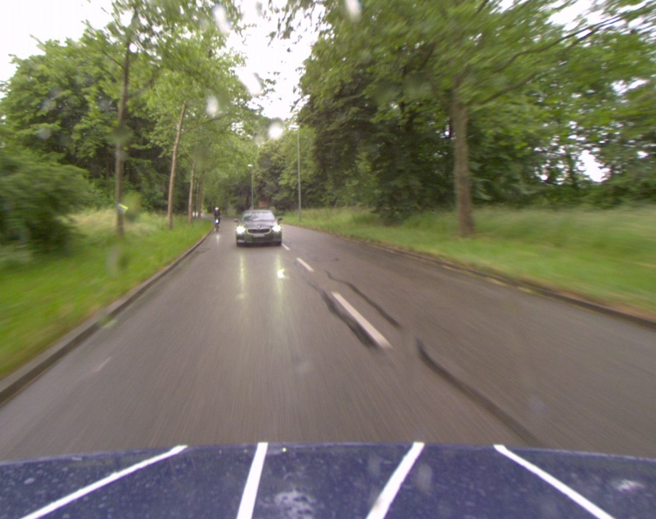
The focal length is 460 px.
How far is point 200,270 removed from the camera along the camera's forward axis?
12.5 meters

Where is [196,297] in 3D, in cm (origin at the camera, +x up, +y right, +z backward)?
(-73, -262, -884)

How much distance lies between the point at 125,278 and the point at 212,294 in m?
2.02

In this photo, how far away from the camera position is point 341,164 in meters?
28.3

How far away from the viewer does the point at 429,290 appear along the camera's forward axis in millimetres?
9700

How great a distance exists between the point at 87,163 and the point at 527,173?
119 feet

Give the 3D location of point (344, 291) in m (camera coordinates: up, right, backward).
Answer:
(-0.60, 0.24, -9.16)

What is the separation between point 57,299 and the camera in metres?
7.37

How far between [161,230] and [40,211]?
46.3 ft

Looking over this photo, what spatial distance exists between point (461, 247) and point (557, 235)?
2545 millimetres

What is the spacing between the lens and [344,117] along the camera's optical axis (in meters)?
26.0

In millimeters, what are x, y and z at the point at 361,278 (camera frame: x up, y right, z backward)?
(-398, 668, -10957)

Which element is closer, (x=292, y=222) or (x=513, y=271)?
(x=513, y=271)

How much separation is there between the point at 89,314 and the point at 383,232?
17821 mm

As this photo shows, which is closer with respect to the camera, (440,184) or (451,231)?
(451,231)

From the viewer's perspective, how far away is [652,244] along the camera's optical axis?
11.2 meters

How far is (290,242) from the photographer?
20984 mm

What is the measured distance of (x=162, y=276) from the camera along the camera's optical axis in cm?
1109

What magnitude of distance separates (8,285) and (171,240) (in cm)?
1131

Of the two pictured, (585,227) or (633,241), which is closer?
(633,241)

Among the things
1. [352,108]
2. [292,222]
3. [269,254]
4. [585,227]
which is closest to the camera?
[585,227]

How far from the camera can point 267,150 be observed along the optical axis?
62.4 m

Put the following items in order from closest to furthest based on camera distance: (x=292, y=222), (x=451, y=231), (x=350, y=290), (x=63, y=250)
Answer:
(x=350, y=290)
(x=63, y=250)
(x=451, y=231)
(x=292, y=222)
